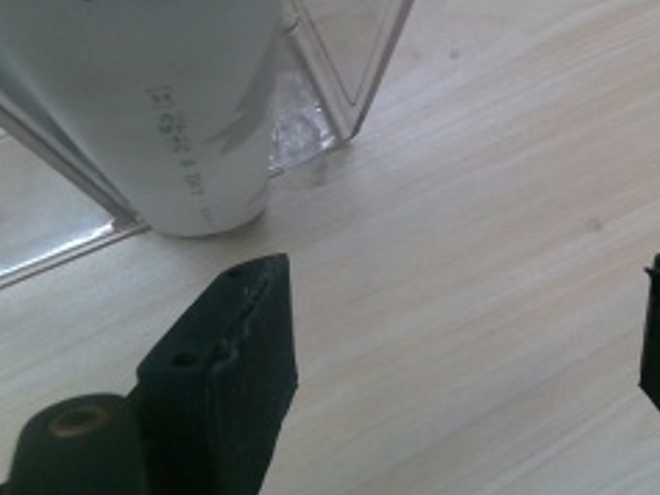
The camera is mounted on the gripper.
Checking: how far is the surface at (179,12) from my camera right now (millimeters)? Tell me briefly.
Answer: 74 mm, roughly.
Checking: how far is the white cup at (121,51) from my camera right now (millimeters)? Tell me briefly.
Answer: 80 mm, roughly.
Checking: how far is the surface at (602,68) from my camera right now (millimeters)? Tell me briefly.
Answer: 231 mm, roughly.
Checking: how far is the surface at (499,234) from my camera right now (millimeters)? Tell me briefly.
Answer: 218 mm, roughly.
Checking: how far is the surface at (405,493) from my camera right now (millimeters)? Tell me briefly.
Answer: 202 mm, roughly.
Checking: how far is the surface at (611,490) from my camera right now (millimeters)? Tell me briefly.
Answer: 209 mm, roughly.
